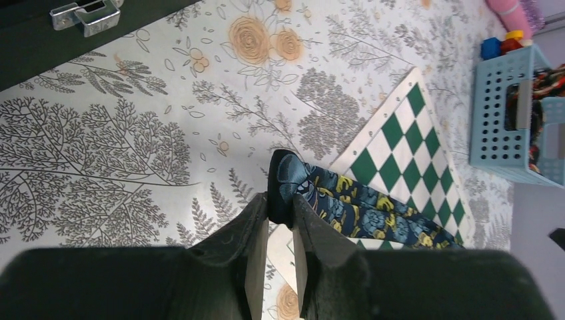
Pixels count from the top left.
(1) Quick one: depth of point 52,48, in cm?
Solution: Approx. 13.5 cm.
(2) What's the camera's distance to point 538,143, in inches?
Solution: Approx. 25.3 in.
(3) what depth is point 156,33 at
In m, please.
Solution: Approx. 0.197 m.
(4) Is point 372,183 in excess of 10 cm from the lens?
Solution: Yep.
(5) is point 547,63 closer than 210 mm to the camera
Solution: Nope.
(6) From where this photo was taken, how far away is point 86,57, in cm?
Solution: Approx. 17.3 cm.
